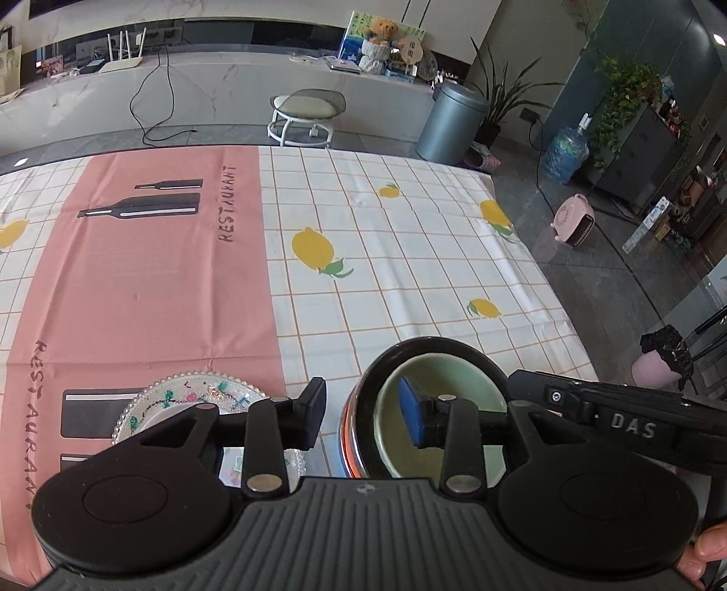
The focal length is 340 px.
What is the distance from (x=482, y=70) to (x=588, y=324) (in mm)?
1466

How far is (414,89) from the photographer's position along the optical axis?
1.355m

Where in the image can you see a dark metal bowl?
(364, 382)

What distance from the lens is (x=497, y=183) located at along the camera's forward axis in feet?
5.240

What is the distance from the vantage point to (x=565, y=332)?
16.56 inches

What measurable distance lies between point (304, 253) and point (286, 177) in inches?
6.08

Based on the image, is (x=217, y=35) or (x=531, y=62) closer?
(x=217, y=35)

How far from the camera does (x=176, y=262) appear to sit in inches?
12.39

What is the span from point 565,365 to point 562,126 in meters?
2.324

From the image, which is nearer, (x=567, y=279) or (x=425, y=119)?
(x=567, y=279)

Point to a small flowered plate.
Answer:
(200, 396)

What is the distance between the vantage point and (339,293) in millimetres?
353

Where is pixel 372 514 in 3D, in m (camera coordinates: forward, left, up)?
(0.051, -0.002, -0.037)

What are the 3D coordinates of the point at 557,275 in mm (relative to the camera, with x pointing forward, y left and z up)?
(1251, -814, 119)

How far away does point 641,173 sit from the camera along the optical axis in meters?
2.012

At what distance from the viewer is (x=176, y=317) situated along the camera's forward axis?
28.0cm

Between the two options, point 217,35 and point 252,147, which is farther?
point 217,35

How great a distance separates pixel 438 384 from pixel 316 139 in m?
1.371

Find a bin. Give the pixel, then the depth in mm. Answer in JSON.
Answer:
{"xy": [450, 123], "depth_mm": 1332}

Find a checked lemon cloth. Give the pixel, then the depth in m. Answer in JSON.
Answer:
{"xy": [386, 273], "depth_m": 0.390}

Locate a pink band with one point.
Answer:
(150, 282)

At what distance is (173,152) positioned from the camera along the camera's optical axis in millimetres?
429

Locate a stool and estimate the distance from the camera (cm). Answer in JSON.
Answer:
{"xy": [307, 114], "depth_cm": 113.1}
